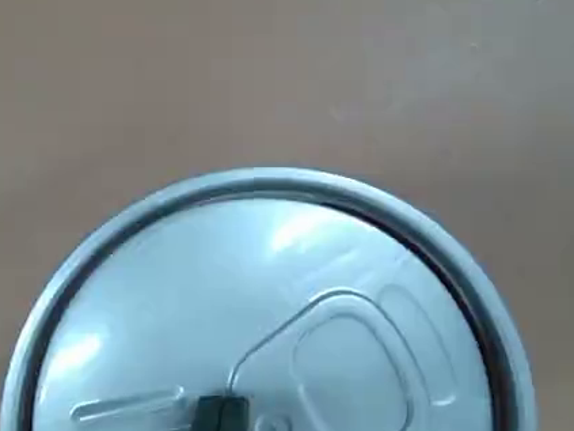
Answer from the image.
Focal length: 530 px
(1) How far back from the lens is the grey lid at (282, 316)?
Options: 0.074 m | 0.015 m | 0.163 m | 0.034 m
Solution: 0.163 m
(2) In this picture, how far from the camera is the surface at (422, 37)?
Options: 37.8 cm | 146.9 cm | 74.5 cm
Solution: 37.8 cm
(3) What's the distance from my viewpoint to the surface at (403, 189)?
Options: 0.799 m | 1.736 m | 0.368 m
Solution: 0.368 m
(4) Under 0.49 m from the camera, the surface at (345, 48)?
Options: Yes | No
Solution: Yes
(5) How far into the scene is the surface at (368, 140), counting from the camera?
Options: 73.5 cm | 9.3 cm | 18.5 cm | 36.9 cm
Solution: 36.9 cm
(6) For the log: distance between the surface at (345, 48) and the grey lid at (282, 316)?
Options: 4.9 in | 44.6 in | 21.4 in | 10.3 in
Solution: 10.3 in
